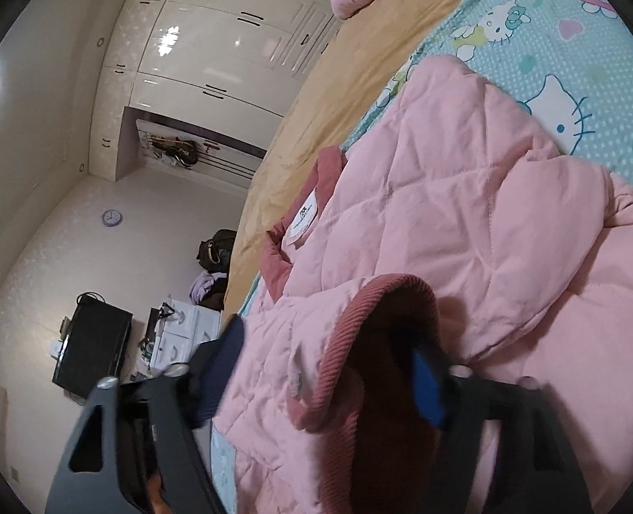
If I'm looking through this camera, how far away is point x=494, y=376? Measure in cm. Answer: Approximately 8.6 cm.
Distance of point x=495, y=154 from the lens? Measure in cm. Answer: Approximately 9.8 cm.
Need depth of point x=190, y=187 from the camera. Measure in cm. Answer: 298.5 cm from the camera.
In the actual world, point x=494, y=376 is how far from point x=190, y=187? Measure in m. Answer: Approximately 3.505 m.
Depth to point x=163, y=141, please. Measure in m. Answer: Roughly 2.384 m.
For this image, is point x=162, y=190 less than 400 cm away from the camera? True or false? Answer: True.
